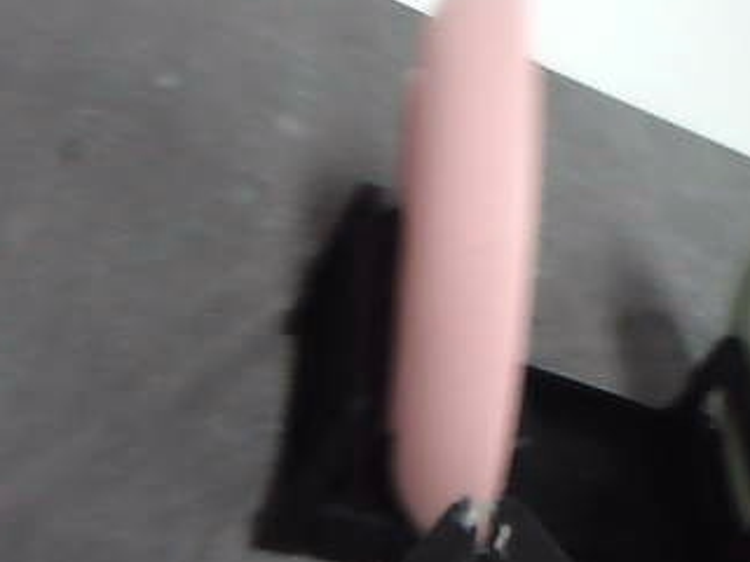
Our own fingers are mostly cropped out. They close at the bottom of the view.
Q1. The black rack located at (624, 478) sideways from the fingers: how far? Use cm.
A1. 6.3 centimetres right

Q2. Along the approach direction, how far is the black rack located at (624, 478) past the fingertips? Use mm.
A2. 317 millimetres

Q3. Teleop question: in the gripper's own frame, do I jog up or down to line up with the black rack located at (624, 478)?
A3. down

